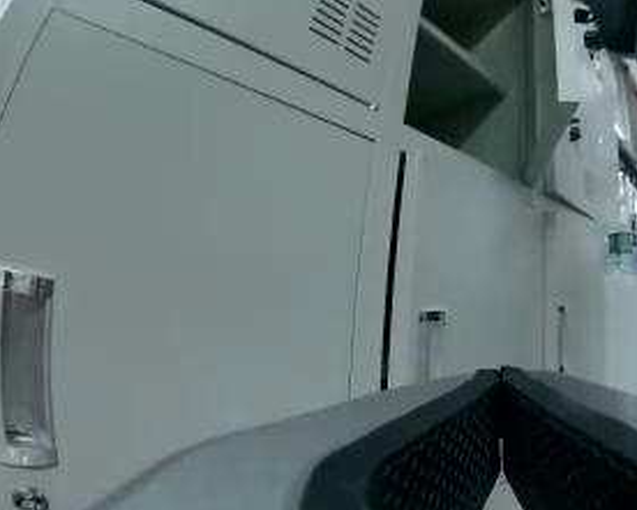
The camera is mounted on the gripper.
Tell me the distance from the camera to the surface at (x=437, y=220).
33.5 cm.

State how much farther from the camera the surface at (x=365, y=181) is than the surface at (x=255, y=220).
4.2 cm.

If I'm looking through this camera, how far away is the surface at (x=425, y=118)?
67.7 cm.

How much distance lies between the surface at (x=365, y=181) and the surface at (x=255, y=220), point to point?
10.1 cm.

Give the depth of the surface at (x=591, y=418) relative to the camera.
6.0 cm.

